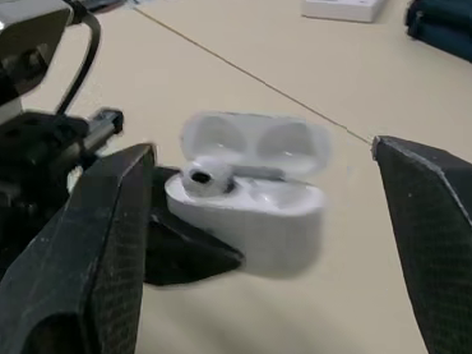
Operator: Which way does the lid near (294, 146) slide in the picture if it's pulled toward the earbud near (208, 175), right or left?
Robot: Left
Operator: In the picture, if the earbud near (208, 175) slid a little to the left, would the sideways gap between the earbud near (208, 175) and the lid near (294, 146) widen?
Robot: Yes
